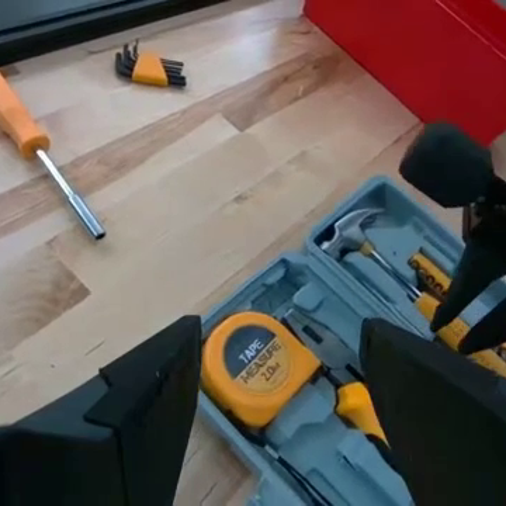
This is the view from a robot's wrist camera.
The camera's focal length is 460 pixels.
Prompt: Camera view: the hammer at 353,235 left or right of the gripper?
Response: Right.

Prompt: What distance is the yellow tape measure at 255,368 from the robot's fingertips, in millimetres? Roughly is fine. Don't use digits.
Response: One hundred forty-eight millimetres.

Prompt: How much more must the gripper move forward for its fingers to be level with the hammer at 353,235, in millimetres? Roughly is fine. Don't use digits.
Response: Two hundred thirty-three millimetres.

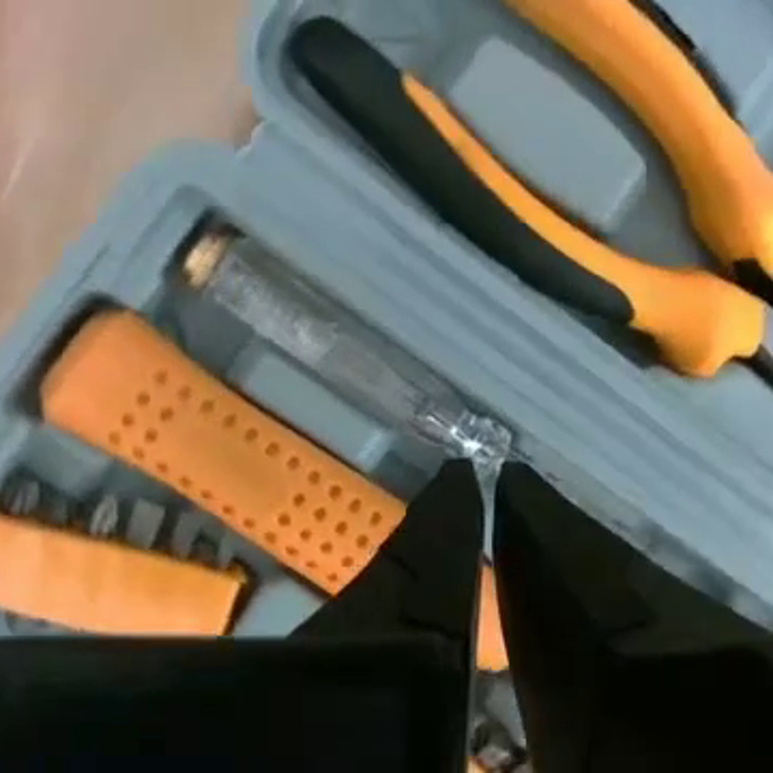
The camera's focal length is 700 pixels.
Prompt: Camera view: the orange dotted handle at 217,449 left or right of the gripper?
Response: Left.

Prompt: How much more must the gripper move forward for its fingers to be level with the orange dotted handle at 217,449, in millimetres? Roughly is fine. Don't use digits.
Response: Twenty-two millimetres.

